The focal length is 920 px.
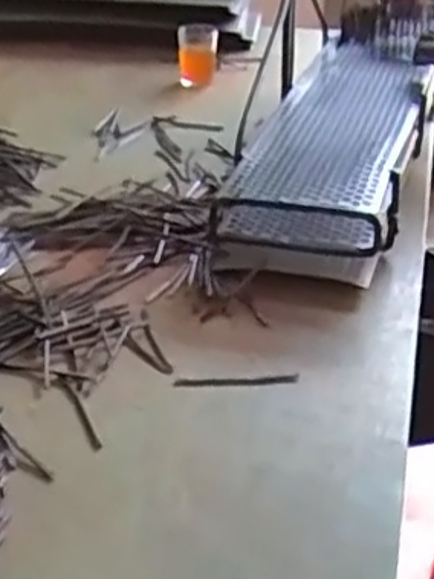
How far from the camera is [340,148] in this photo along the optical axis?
3.010 feet

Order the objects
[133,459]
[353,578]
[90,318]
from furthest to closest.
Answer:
1. [90,318]
2. [133,459]
3. [353,578]

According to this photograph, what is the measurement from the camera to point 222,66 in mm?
1426

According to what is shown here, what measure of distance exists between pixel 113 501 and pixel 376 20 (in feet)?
3.040

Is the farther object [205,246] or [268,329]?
[205,246]

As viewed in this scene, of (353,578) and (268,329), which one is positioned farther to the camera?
(268,329)

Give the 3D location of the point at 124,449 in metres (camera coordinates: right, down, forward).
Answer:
(-0.064, 0.112, 0.634)

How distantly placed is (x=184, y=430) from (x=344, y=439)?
11.3 cm

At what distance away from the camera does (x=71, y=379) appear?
2.344 ft

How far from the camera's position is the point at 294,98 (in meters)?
1.064

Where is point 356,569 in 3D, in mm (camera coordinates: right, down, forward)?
(84, 169, 563)

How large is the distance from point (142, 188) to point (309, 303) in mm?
290

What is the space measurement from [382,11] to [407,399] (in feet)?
2.537

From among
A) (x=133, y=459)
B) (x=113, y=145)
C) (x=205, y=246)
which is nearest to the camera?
(x=133, y=459)

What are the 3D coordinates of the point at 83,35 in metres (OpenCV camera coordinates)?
(-0.218, -0.414, 1.477)

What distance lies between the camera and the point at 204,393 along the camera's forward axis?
27.65 inches

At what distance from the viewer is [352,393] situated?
0.705m

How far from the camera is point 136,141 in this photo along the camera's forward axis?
1164 mm

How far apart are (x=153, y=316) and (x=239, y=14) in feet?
2.796

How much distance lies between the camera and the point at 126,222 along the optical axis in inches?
37.01

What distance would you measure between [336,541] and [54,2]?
1.174 m

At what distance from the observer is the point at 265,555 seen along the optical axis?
560 mm

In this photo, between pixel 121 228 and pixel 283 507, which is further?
pixel 121 228
